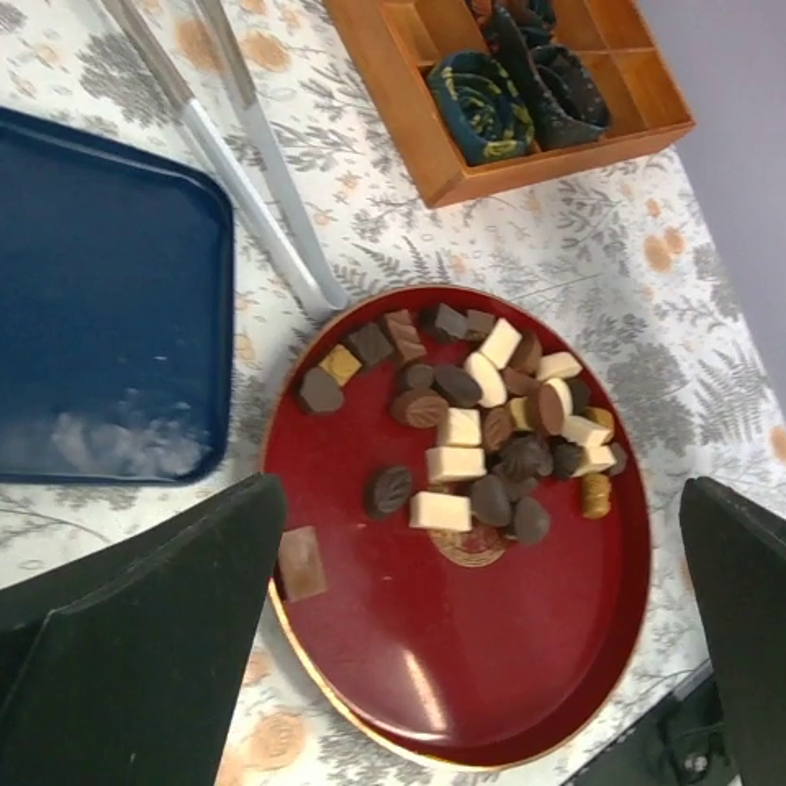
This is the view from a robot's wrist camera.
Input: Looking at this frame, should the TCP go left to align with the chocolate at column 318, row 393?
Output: yes
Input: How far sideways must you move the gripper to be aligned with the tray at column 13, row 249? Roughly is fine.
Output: For the tray at column 13, row 249: 23 cm left.
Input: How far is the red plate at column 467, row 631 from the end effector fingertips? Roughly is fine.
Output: It's 31 cm.
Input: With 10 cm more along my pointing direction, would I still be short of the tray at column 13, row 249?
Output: yes
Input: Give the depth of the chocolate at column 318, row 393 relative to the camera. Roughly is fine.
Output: It's 40 cm away.
